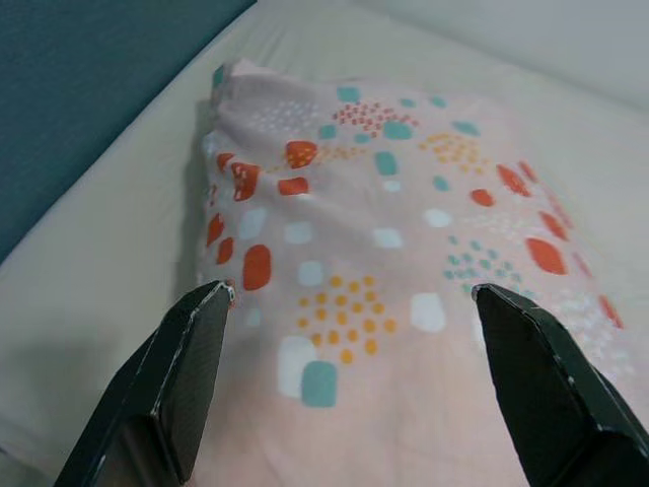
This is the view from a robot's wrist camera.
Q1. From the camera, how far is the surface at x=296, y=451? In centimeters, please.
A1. 20.9 cm or so.

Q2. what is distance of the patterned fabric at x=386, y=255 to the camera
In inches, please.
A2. Depth: 9.9 in.

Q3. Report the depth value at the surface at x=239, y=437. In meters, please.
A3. The depth is 0.219 m.

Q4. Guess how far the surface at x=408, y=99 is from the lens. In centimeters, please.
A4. That's 35.9 cm.

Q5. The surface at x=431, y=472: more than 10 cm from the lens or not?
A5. yes

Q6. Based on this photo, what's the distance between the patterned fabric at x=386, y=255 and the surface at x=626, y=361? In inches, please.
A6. Somewhere around 6.4 in.

